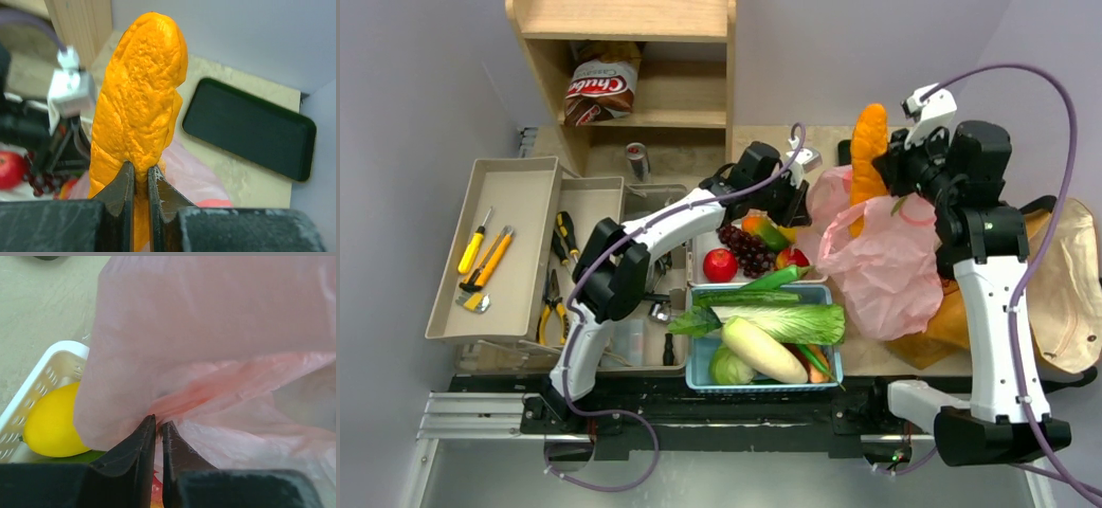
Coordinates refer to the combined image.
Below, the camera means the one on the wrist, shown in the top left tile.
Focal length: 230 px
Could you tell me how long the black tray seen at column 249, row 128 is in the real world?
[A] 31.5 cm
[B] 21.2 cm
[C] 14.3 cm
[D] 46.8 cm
A
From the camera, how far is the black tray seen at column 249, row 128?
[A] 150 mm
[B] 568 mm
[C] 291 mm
B
